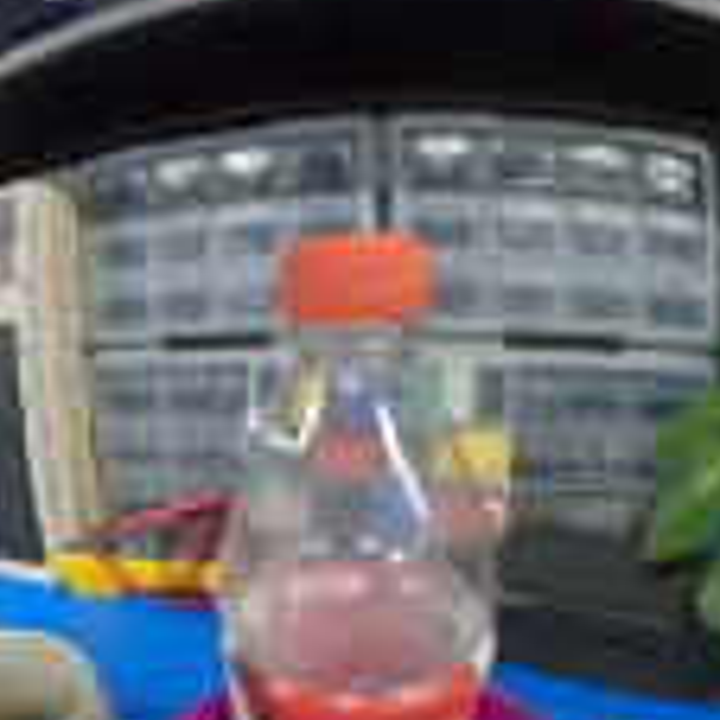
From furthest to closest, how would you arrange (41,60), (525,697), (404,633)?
(41,60) > (525,697) > (404,633)

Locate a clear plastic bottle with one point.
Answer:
[360, 544]

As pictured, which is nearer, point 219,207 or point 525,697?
point 525,697

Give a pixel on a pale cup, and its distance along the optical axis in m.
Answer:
(9, 716), 0.157 m

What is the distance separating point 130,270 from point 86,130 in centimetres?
22.6

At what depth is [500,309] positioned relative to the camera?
1.419ft

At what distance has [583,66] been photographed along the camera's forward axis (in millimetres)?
416

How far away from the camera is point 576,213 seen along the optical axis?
0.415 metres

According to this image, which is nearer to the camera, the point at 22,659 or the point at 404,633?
the point at 404,633

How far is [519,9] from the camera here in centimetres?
32.0

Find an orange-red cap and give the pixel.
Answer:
[366, 283]

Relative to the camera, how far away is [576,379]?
42.7 cm

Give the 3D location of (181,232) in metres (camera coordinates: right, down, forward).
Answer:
(-0.154, -0.116, 0.464)

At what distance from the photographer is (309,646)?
0.256 feet

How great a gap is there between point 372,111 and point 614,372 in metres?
0.379

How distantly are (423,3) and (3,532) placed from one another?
0.557 m

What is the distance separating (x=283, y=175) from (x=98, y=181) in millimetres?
182

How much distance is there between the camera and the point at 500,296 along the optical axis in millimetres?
432

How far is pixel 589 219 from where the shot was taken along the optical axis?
41.4cm

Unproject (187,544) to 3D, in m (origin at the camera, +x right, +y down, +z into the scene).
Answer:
(-0.140, 0.145, 0.417)
